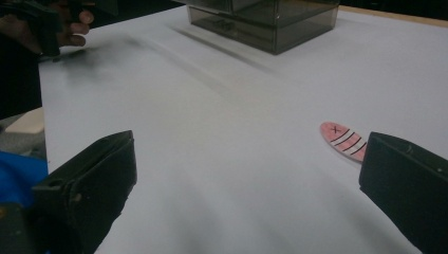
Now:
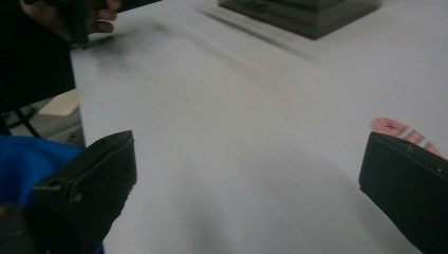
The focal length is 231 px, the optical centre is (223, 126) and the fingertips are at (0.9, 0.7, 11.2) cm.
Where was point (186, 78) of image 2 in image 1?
[155, 89]
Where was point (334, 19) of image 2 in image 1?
[292, 37]
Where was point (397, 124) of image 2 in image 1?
[340, 127]
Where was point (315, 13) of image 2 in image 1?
[274, 31]
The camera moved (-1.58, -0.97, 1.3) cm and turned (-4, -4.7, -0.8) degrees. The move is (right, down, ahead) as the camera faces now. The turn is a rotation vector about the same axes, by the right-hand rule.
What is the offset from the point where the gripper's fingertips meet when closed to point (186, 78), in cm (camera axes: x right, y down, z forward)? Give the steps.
Same point in image 1: (155, 89)
Lens distortion: small
Corrected for the turn = (155, 89) rotated by (4, 4.7, 0.8) degrees = (175, 72)
Parallax in x = 175 - 186 = -11 px
Pixels from centre = 175 - 223 = -48 px
Depth = (focal length * move right - pixels from centre * move ahead) / parallax = (231 * (-1.58) - (-48) * 1.3) / (-11) = (-364.98 - (-62.4)) / (-11) = -302.58 / (-11) = 27.5 cm
Right of the camera = (x - centre x) * depth / focal length = (186 - 223) * 27.5 / 231 = -4.4 cm
Down from the camera = (y - centre y) * depth / focal length = (78 - 126) * 27.5 / 231 = -5.7 cm
From the fingertips = (right, down, depth) - fingertips = (-4.4, -5.7, 27.5) - (0.9, 0.7, 11.2) = (-5.3, -6.4, 16.3) cm
Between the fingers? no
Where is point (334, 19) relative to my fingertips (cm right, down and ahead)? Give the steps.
Same point in image 1: (292, 37)
Lens distortion: small
Corrected for the turn = (292, 37) rotated by (4, 4.7, 0.8) degrees = (317, 16)
Parallax in x = 317 - 334 = -17 px
Pixels from centre = 317 - 223 = 94 px
Depth = (focal length * move right - pixels from centre * move ahead) / parallax = (231 * (-1.58) - 94 * 1.3) / (-17) = (-364.98 - 122.2) / (-17) = -487.18 / (-17) = 28.7 cm
Right of the camera ≈ 13.9 cm
Down from the camera ≈ -13.4 cm
From the fingertips = (right, down, depth) - fingertips = (13.9, -13.4, 28.7) - (0.9, 0.7, 11.2) = (13.0, -14.1, 17.5) cm
Between the fingers? no
